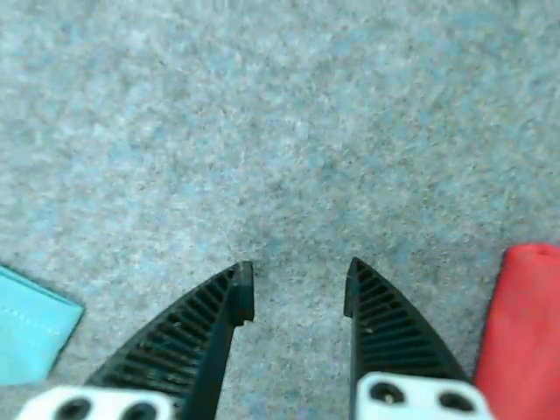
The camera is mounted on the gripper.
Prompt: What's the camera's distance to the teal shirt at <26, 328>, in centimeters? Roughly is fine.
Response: 13cm

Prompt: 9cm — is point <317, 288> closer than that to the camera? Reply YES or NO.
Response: NO

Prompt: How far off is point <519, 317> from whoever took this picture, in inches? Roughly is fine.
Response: 5in

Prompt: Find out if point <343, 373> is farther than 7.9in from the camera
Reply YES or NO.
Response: NO

